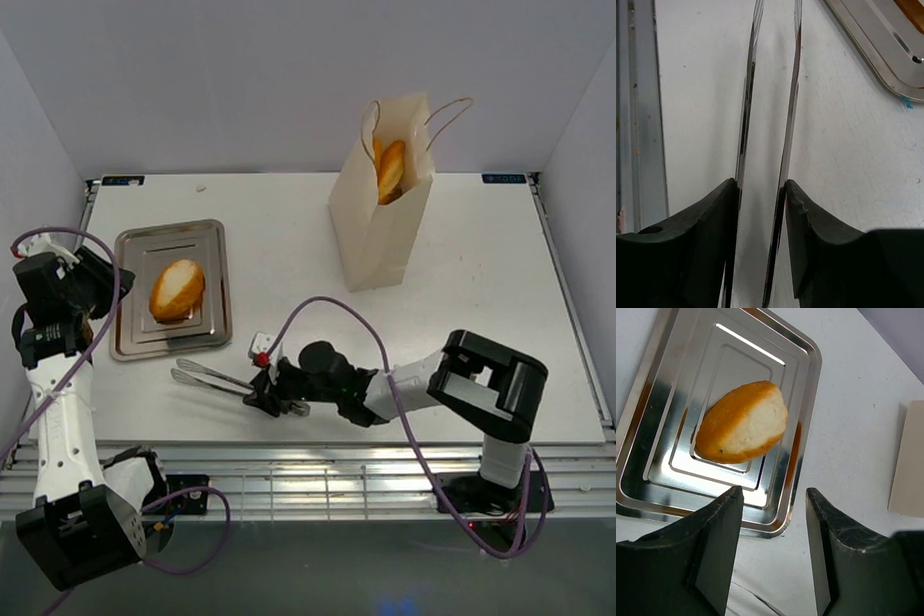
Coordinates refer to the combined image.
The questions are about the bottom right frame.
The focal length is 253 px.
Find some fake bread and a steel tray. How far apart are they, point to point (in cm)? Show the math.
Fake bread: pixel (742, 423), depth: about 31.3 cm
Steel tray: pixel (621, 494), depth: about 28.6 cm
Offset across the image: about 16.0 cm
Depth offset = 31.3 - 28.6 = 2.7 cm
Straight-line distance = sqrt(offset across the image^2 + depth offset^2) = sqrt(16.0^2 + 2.7^2) = 16.2 cm
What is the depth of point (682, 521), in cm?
9.3
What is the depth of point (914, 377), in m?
0.648
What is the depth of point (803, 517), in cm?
42.8
